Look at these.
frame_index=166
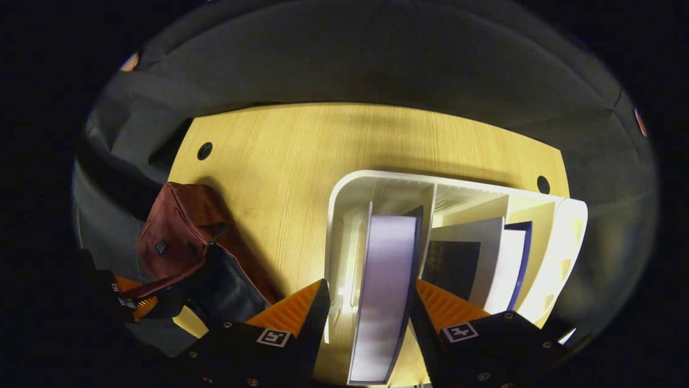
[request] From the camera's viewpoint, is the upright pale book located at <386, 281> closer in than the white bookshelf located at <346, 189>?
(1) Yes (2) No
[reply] (1)
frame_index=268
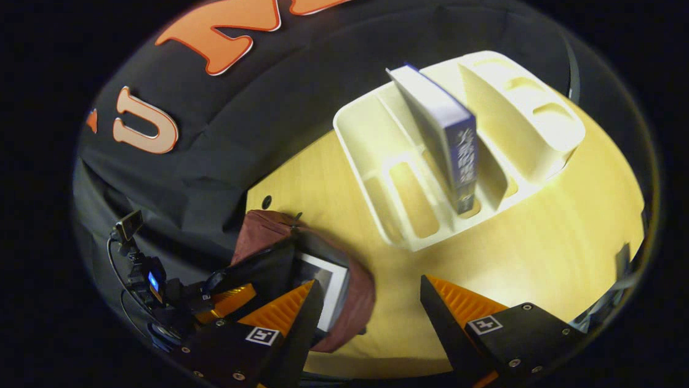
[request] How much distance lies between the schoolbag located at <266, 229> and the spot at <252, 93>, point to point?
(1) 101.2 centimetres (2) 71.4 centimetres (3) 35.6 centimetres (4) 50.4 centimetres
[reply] (3)
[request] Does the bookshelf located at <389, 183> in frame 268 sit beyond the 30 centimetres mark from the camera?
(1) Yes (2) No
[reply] (1)
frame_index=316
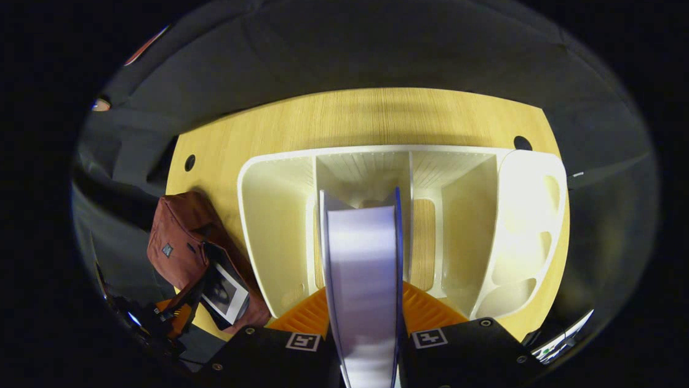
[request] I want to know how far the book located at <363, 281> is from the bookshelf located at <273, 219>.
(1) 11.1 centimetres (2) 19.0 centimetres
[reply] (2)
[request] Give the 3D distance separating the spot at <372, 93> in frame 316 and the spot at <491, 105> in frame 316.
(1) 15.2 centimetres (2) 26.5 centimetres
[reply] (2)
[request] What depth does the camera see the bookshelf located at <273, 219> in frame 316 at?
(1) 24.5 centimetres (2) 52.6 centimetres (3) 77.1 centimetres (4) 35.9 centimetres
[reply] (1)
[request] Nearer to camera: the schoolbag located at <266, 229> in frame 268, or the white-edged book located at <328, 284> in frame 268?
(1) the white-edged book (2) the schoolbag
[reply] (1)
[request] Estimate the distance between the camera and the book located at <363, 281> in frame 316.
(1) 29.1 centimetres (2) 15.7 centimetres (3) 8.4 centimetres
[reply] (3)
